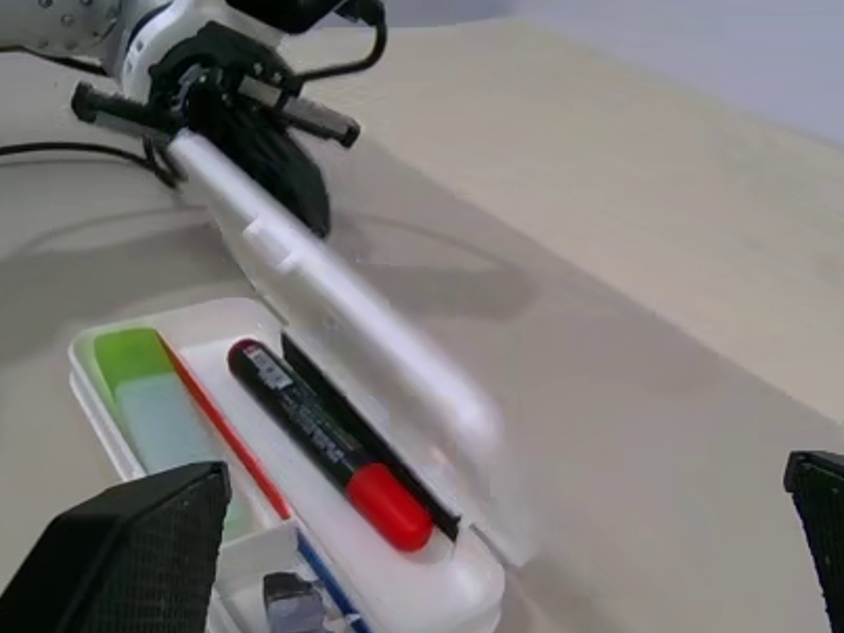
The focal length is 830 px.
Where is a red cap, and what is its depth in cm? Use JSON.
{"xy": [380, 497], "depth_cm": 28.0}
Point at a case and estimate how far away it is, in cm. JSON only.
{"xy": [430, 602], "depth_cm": 26.4}
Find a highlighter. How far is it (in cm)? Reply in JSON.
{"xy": [166, 430], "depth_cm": 29.5}
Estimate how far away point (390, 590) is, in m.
0.266
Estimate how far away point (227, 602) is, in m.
0.255
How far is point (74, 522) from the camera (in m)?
0.076
